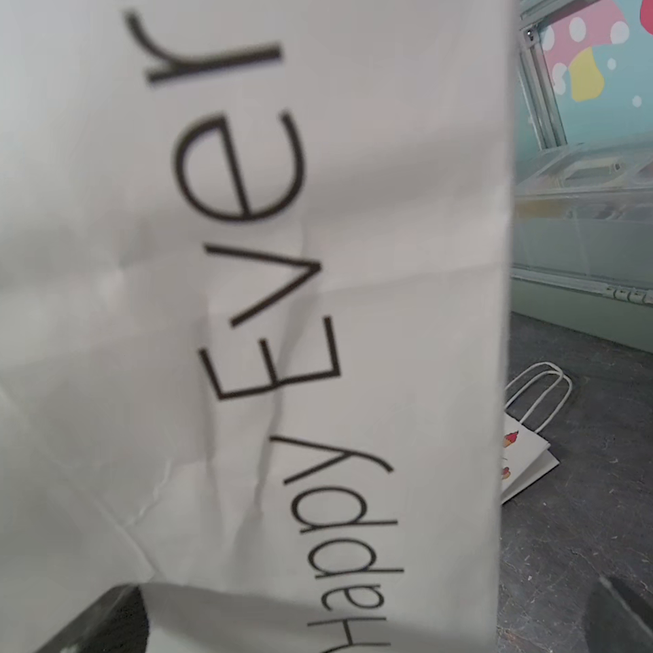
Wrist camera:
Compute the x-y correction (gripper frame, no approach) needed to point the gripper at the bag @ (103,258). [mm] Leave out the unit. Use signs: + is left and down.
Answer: 37, -72
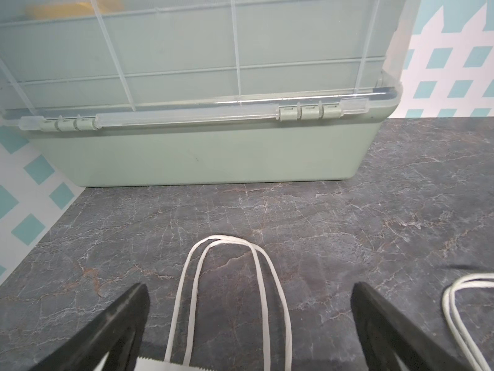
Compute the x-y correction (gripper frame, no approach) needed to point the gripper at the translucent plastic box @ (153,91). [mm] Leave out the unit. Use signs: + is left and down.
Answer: 90, -69
